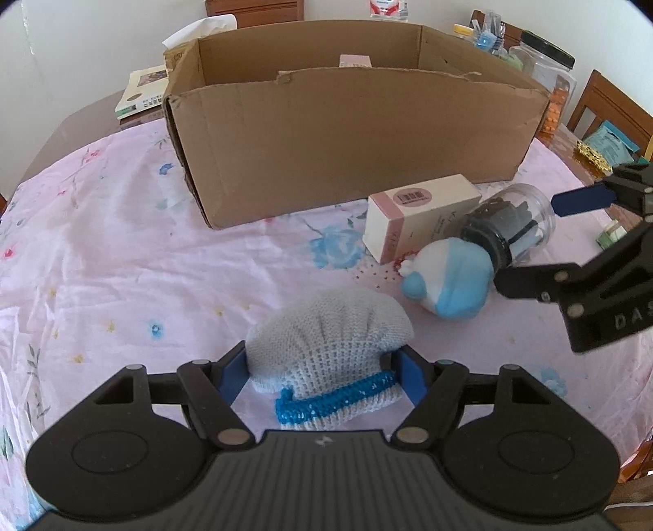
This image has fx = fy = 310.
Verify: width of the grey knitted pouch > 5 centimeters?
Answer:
Yes
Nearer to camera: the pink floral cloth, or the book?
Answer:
The pink floral cloth
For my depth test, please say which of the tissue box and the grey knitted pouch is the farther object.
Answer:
The tissue box
